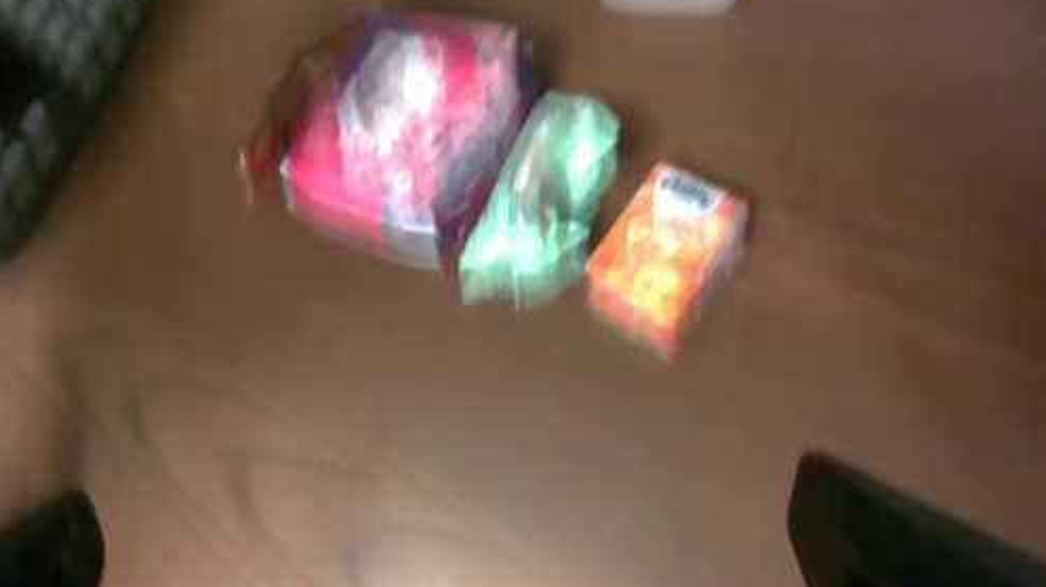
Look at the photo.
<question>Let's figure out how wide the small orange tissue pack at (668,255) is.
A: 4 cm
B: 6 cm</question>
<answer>B</answer>
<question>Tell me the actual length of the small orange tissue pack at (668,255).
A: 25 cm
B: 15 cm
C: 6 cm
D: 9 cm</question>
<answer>D</answer>
